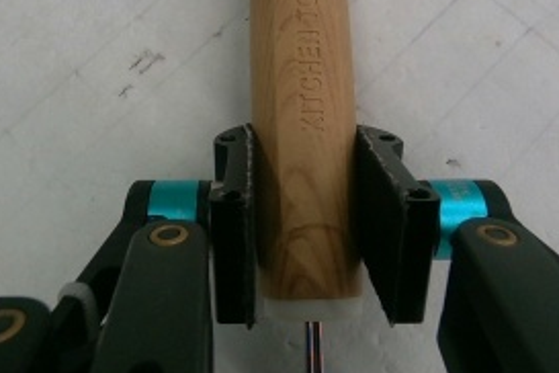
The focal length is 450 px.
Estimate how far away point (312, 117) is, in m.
0.082
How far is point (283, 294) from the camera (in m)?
0.078
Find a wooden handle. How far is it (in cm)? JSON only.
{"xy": [302, 42], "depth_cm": 8.6}
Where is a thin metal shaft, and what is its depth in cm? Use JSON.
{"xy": [316, 339], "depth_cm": 9.2}
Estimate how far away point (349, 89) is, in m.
0.087
